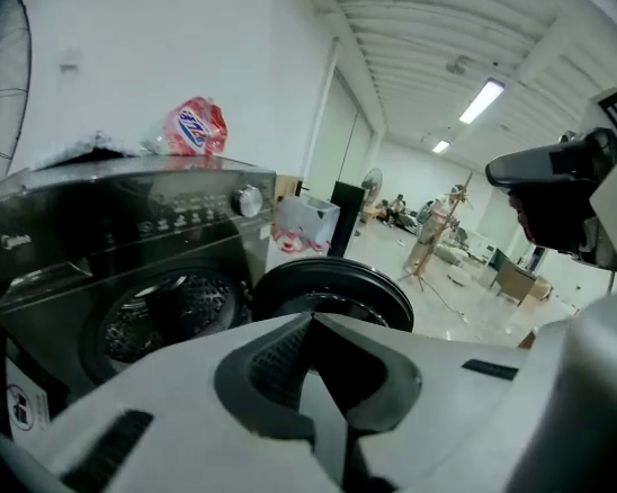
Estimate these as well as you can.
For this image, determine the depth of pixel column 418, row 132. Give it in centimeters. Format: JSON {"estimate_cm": 345.2}
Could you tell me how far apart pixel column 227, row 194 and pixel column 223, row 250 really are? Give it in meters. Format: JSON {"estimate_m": 0.120}
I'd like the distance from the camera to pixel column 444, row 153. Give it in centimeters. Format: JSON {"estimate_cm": 375.9}
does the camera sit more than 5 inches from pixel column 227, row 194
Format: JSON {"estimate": true}
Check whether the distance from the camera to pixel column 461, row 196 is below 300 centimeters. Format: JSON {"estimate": true}
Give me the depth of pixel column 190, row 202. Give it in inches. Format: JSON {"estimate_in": 9.3}
